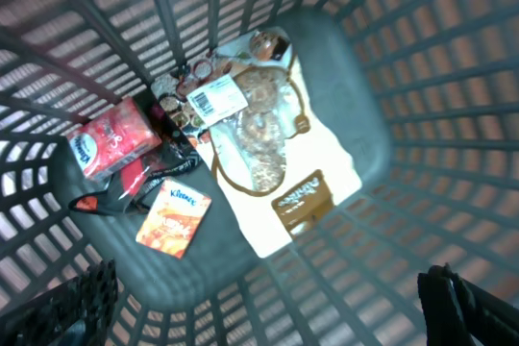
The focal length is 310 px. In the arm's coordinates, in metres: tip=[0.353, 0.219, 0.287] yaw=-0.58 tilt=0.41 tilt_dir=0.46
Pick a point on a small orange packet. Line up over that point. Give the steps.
Small orange packet: at (181, 206)
Spot straight below the gripper: (217, 179)
Offset right in the image: about -0.038 m
Offset up in the image: about -0.025 m
Image right, in the arm's axes = (cos(yaw), sin(yaw)) = (cos(-0.58), sin(-0.58)) = (0.836, -0.548)
Image up, in the arm's axes = (-sin(yaw), cos(yaw)) = (0.548, 0.836)
Move = offset right * image right + offset up * image up = -0.038 * (0.836, -0.548) + (-0.025) * (0.548, 0.836) = (-0.045, 0.000) m
Target = tip + move = (0.353, 0.219) + (-0.045, 0.000) = (0.308, 0.219) m
Length of the move = sqrt((-0.045)^2 + 0.000^2) = 0.045 m
Already lined up (within 0.02 m)? 0.045 >= 0.02, so no
